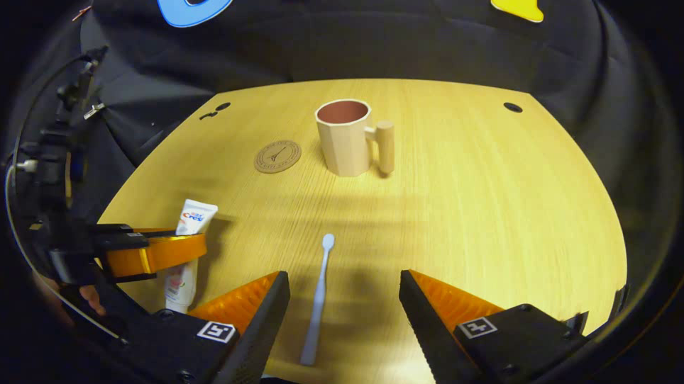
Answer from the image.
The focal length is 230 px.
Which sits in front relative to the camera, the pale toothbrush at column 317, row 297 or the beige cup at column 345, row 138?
pale toothbrush
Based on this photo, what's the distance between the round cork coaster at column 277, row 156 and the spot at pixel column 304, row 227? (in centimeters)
17.4
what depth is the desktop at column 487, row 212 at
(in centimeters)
25.0
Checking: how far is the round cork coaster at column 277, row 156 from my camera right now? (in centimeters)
38.6
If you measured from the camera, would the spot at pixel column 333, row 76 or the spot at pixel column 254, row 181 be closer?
spot at pixel column 254, row 181
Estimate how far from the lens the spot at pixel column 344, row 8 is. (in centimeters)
35.6
